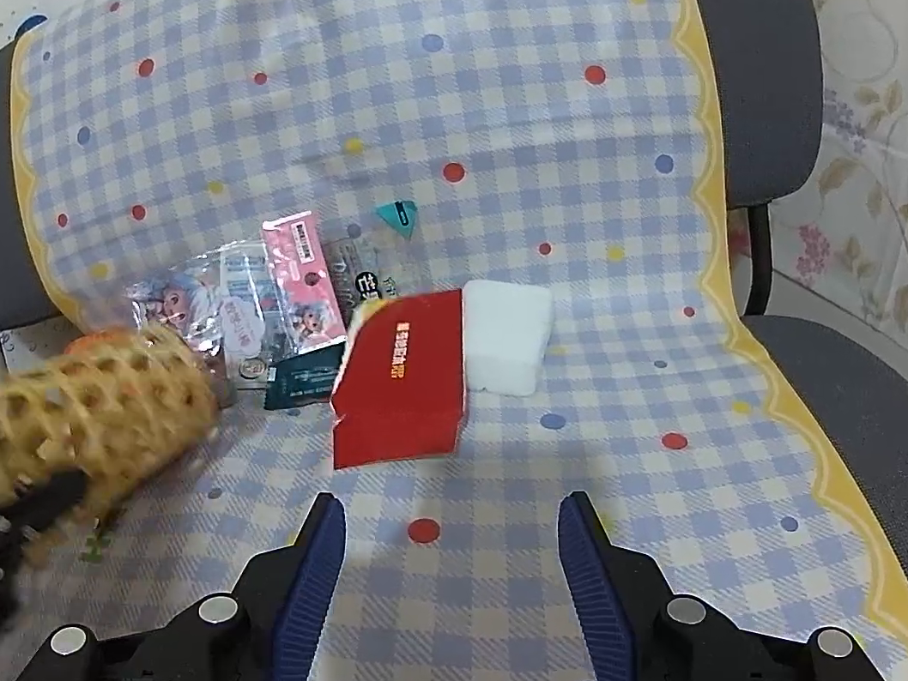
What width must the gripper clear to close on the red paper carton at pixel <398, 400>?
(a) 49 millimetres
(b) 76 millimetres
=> b
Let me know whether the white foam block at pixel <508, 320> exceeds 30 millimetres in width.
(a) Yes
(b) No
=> a
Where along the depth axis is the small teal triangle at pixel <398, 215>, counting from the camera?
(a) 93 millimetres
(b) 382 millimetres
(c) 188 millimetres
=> b
